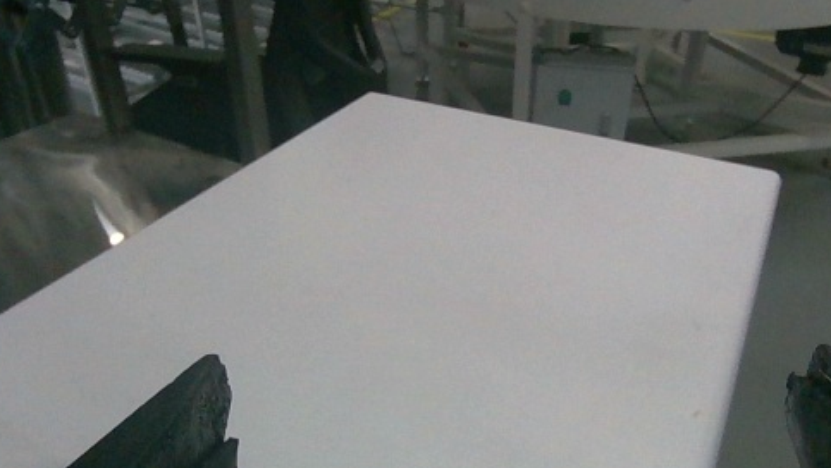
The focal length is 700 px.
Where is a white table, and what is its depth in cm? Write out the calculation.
Location: (460, 293)
Endpoints: (31, 297), (723, 433)
Apparent span = sqrt((723 - 31)**2 + (433 - 297)**2) = 705 px
Physical span ~ 49.5 cm
Depth = focal length * physical span / apparent span = 700 * 49.5 / 705 = 49.1 cm
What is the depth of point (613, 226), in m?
0.621
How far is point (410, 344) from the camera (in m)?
0.483
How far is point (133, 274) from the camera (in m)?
0.552
